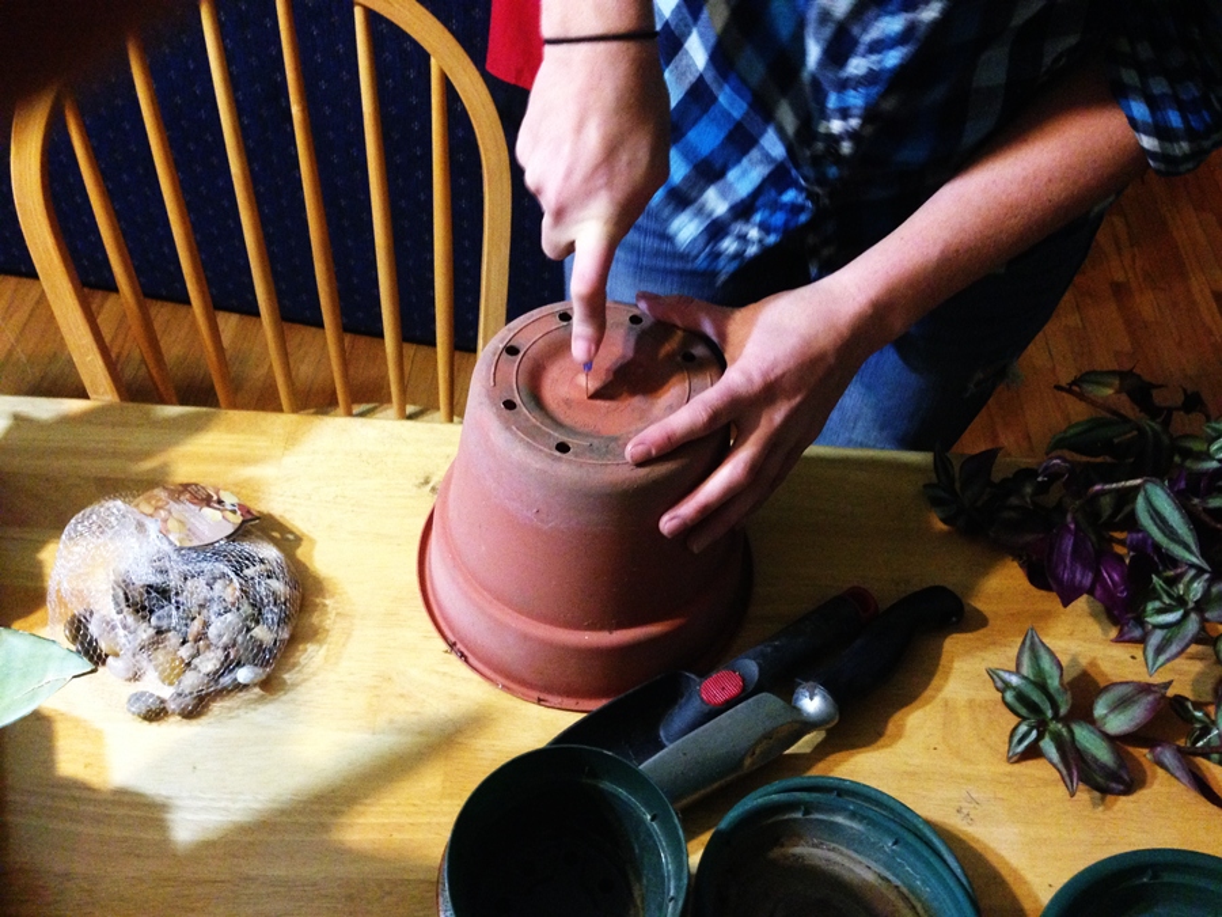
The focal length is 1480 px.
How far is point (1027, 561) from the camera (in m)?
0.996
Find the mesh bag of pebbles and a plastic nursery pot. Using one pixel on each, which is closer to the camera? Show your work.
Mesh bag of pebbles: at (173, 597), depth ~ 93.5 cm
Plastic nursery pot: at (577, 518), depth ~ 83.5 cm
Comparison: 83.5 < 93.5
Closer to the camera: plastic nursery pot
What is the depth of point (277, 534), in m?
0.991
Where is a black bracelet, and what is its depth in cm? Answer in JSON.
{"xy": [607, 37], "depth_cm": 84.5}
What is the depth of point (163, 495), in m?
0.972
